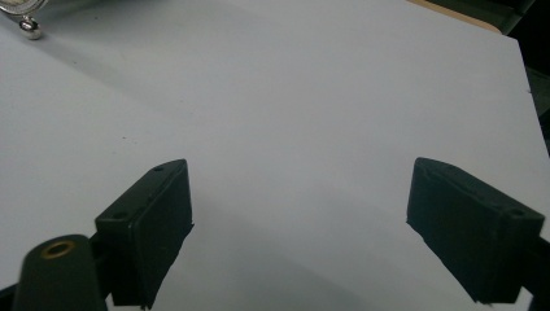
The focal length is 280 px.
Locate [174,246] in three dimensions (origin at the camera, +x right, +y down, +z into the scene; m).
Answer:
(-0.029, 0.027, 0.082)

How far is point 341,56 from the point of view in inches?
9.95

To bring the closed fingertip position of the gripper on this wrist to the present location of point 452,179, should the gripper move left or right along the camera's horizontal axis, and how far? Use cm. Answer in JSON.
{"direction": "right", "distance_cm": 4.1}

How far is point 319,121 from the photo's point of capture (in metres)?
0.192

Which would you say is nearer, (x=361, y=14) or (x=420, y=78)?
(x=420, y=78)

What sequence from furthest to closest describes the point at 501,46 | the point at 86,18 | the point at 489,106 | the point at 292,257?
the point at 501,46 → the point at 489,106 → the point at 86,18 → the point at 292,257

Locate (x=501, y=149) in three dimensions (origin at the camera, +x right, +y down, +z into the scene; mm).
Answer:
(173, -4, 213)

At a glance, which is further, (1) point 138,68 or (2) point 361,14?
(2) point 361,14

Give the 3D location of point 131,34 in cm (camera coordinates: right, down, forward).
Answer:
(-10.9, -9.3, 21.5)

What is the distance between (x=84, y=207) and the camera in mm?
126

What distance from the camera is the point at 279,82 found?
211mm

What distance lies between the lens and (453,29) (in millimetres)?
351

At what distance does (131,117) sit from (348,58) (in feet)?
0.606

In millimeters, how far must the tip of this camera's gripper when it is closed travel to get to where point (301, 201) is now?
42

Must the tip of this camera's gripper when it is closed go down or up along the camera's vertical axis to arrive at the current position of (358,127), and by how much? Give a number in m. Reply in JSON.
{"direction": "up", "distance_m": 0.026}

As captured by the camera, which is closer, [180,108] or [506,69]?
[180,108]

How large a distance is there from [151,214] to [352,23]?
0.300 m

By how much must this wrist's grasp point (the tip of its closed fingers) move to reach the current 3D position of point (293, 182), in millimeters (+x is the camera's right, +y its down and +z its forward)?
(2, 8, 44)

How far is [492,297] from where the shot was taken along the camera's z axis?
0.067 m

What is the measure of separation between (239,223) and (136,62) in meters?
0.139

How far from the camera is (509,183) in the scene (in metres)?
0.191

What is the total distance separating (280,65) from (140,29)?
0.114 metres

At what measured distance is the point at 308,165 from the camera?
16.5cm

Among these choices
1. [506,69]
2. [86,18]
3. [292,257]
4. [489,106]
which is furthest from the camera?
[506,69]

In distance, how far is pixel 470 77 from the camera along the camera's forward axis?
10.94 inches

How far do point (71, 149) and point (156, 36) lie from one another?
117 millimetres

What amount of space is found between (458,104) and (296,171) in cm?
17.6
